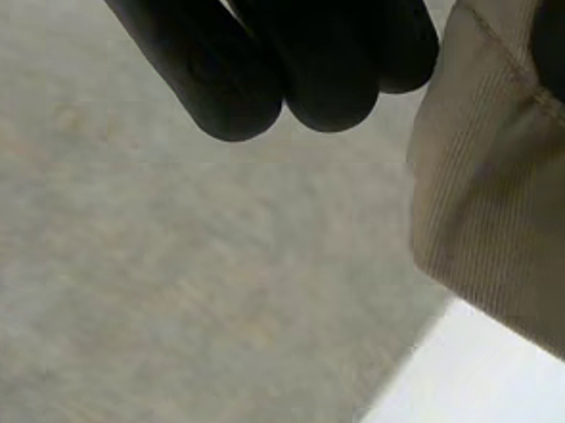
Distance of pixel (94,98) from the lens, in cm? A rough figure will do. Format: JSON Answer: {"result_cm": 71}
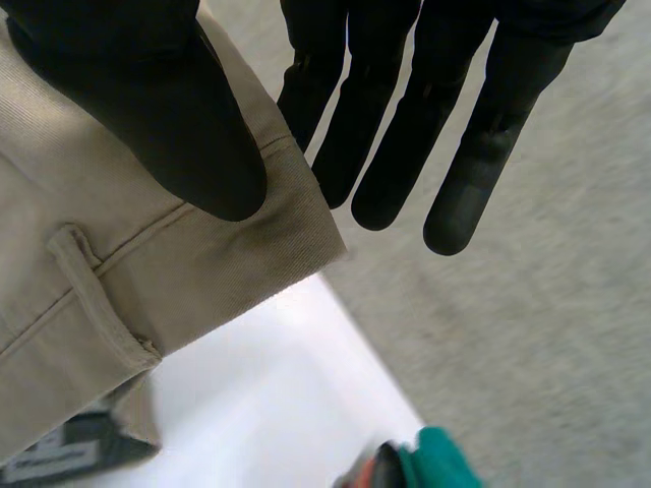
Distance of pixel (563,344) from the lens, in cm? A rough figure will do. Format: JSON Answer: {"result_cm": 63}
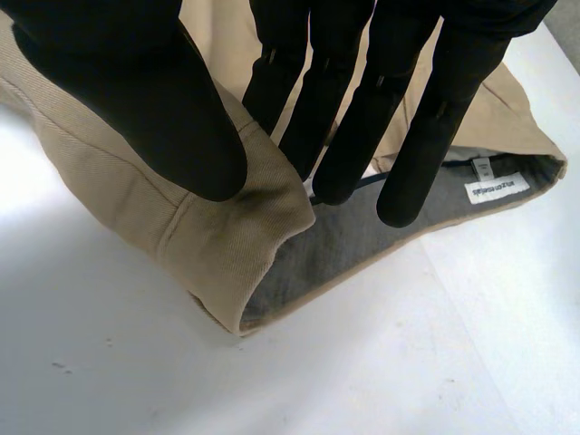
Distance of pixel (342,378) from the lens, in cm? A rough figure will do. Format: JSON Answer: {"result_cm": 18}
